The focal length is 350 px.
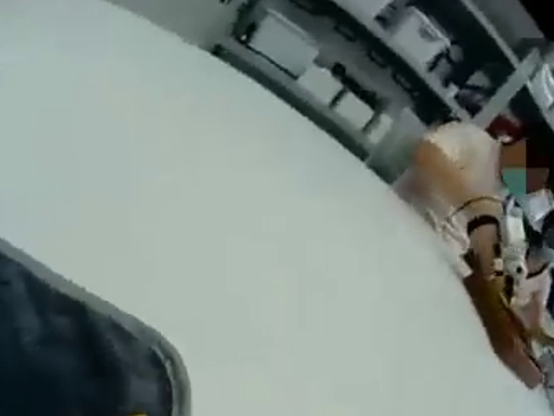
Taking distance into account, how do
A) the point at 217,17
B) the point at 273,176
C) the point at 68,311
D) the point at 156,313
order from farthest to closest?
the point at 217,17, the point at 273,176, the point at 156,313, the point at 68,311

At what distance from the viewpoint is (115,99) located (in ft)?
0.988

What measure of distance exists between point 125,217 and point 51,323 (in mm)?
89

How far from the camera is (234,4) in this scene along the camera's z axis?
216.9cm

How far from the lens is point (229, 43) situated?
6.099 ft

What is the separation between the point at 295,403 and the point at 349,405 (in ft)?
0.167

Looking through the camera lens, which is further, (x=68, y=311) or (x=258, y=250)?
(x=258, y=250)

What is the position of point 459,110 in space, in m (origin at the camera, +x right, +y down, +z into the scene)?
(1.147, -0.628, 1.899)

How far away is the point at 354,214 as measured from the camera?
19.54 inches

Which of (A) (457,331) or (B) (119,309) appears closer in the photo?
(B) (119,309)

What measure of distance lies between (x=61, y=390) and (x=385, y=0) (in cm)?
203.7

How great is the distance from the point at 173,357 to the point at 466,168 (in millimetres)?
1066

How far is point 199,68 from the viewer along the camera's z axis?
59.7 cm

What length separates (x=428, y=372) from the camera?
305 millimetres

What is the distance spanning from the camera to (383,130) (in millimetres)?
2239

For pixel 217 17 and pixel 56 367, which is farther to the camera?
pixel 217 17

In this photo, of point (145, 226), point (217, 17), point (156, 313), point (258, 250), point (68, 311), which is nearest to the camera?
point (68, 311)

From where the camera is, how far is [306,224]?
0.353m

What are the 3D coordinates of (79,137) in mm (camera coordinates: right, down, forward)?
(-139, -56, 220)

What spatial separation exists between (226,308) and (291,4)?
249.7 cm

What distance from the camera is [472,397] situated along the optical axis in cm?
34.7

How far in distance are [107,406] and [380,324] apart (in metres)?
0.261

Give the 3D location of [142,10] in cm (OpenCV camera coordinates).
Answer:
(-88.9, -150.3, 213.9)
